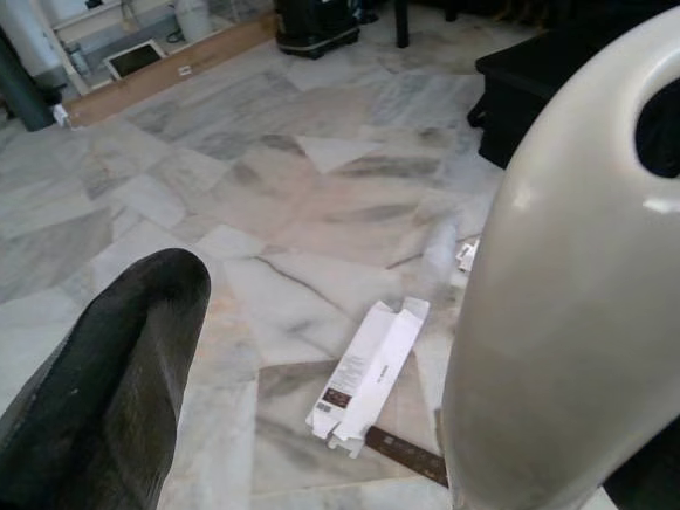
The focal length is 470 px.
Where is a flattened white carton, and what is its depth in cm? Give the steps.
Pixel: (371, 370)
Opposite edges: (343, 355), (395, 383)
Span in pixels = sqrt((395 - 343)^2 + (383 - 355)^2) = 59 px
Physical span: about 10.7 cm
Distance from the camera = focal length * physical span / span in pixels = 470 * 10.7 / 59 = 85.2 cm
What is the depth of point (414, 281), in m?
1.029
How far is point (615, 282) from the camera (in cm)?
5.7
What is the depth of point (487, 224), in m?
0.074
